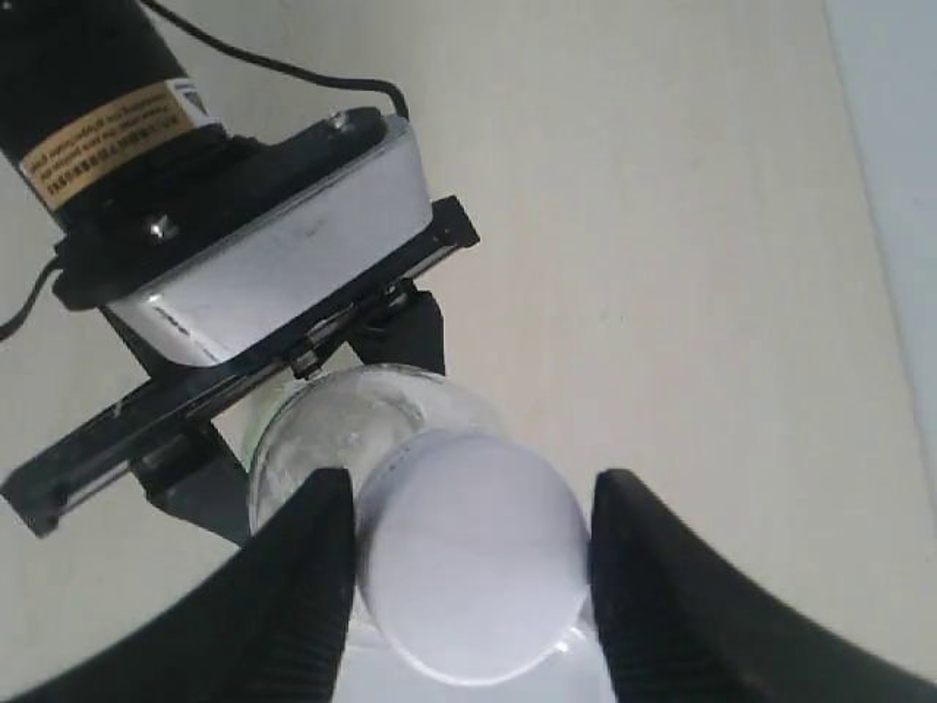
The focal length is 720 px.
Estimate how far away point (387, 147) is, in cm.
15.5
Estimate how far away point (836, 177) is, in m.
0.529
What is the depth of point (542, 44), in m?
0.470
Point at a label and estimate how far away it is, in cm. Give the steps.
Pixel: (151, 116)
Edge pixels: (31, 184), (196, 93)
Size in the image = sqrt((196 - 31)^2 + (184 - 93)^2) = 188 px
Actual size ≈ 5.1 cm
Depth = focal length * actual size / size in the image = 720 * 5.1 / 188 = 19.5 cm
